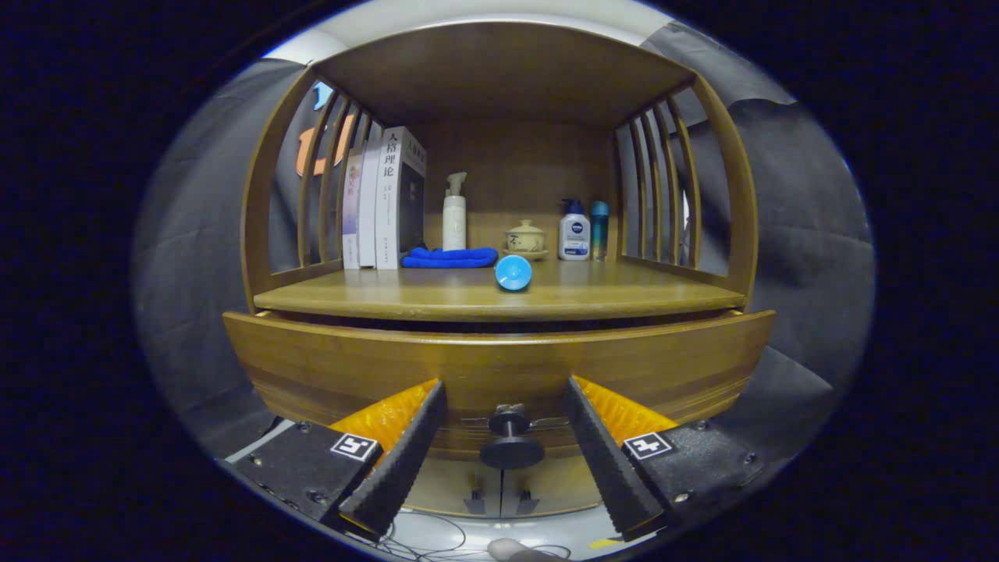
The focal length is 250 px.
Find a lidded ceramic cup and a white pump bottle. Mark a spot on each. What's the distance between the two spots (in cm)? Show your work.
Lidded ceramic cup: at (525, 236), depth ≈ 45.0 cm
White pump bottle: at (454, 215), depth ≈ 47.7 cm
Difference across the image ≈ 15.0 cm
Depth difference = 47.7 − 45.0 = 2.7 cm
Straight-line distance = √(difference across the image² + depth difference²) = √(15.0² + 2.7²) = 15.2 cm
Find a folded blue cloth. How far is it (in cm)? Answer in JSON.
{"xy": [450, 257], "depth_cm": 38.5}
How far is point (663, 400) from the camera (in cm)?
15.1
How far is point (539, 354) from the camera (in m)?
0.135
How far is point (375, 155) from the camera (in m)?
0.333
